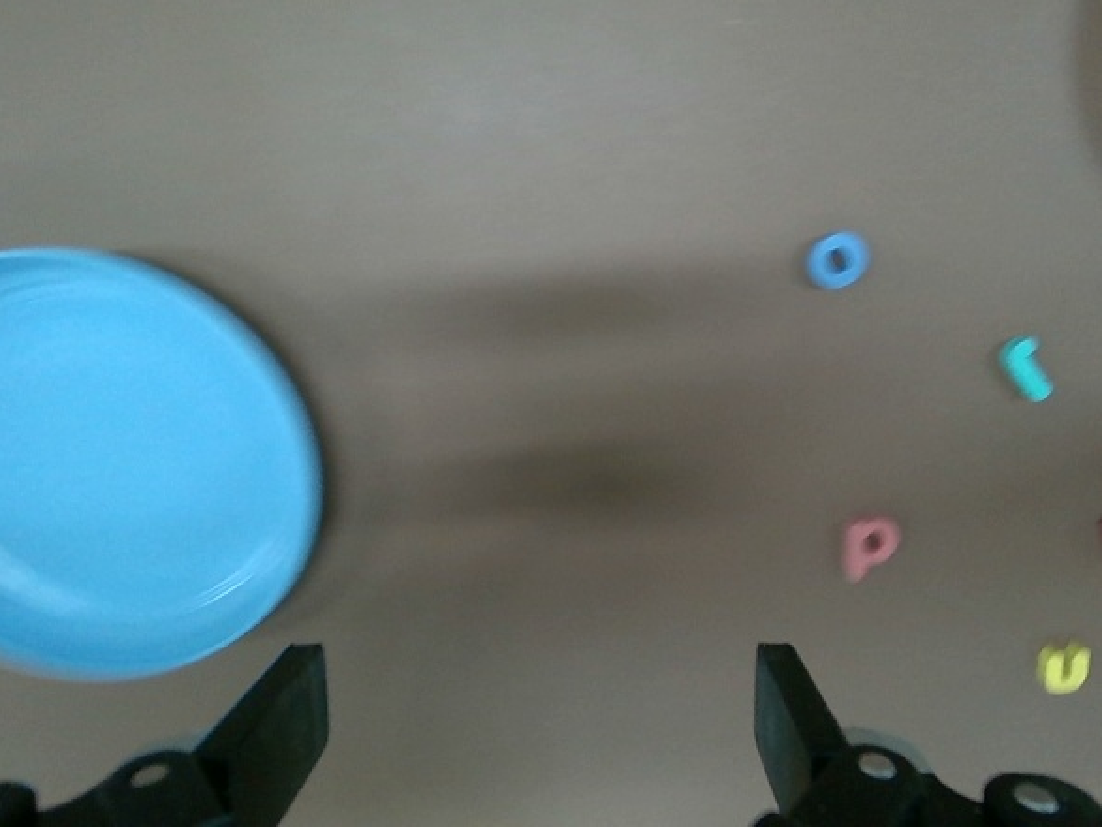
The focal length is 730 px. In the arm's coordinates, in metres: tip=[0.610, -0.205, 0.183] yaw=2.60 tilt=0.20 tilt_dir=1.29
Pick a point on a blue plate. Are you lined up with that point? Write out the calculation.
Blue plate: pixel (151, 455)
Where the gripper would land: (545, 400)
Offset right in the picture: about -0.183 m
Offset up in the picture: about -0.017 m
Picture right, in the arm's axes = (cos(yaw), sin(yaw)) = (cos(2.60), sin(2.60)) = (-0.857, 0.516)
Picture up, in the arm's axes = (-sin(yaw), cos(yaw)) = (-0.516, -0.857)
Move = offset right * picture right + offset up * picture up = -0.183 * (-0.857, 0.516) + (-0.017) * (-0.516, -0.857) = (0.166, -0.080) m
Goal = tip + move = (0.610, -0.205) + (0.166, -0.080) = (0.776, -0.285) m
Distance to move = sqrt(0.166^2 + (-0.080)^2) = 0.184 m
Lined up (within 0.02 m)? 0.184 >= 0.02, so no
